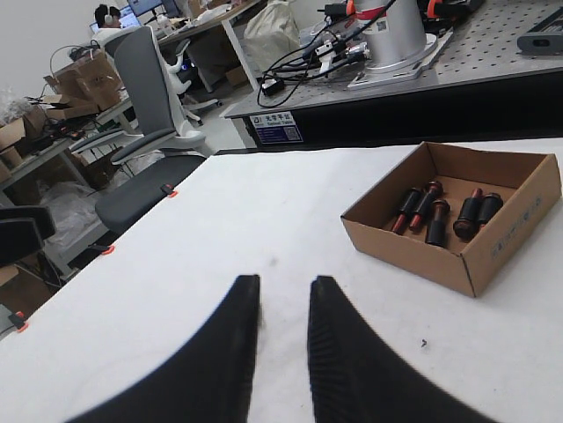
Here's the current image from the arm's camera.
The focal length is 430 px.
Operator: Guess how far the office chair at (150, 132) is from the lens. (in millimeters) Leave out the unit.
Robot: 1827
Operator: Guess how far the box at (413, 251) is from the lens. (in millimeters) Leave out the unit.
Robot: 404
Operator: Guess how far the point at (77, 302) is from the lens. (in millimeters) Leave out the unit.
Robot: 707
Operator: Guess how far the point at (332, 38) is from the lens. (in millimeters) Leave out the unit.
Robot: 834
Operator: Guess how far the point at (446, 20) is from the lens. (in millimeters) Leave out the unit.
Robot: 765
Operator: Guess how far the point at (435, 186) is from the lens. (in millimeters) Leave out the unit.
Robot: 495
